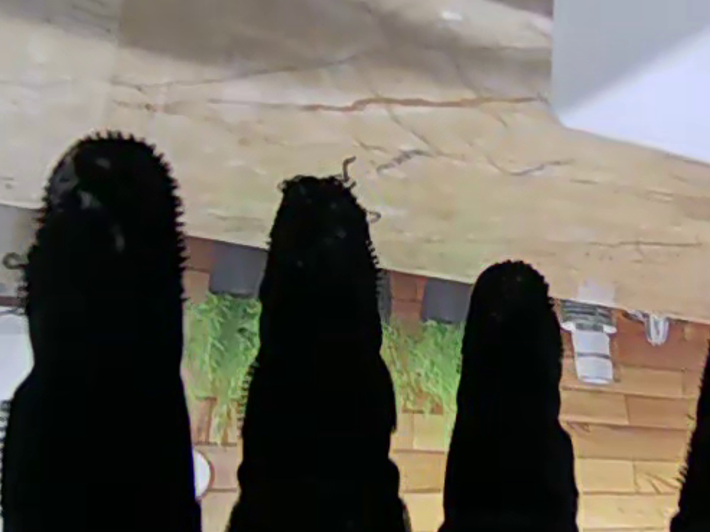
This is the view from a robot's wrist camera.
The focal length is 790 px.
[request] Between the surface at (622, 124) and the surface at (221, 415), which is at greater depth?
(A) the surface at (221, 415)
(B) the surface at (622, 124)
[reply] A
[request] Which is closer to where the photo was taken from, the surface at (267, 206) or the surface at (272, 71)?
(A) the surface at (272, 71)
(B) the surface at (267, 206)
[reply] A
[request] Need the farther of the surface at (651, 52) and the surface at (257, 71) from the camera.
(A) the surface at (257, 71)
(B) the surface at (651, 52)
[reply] A
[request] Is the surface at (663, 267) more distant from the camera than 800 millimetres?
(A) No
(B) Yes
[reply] A
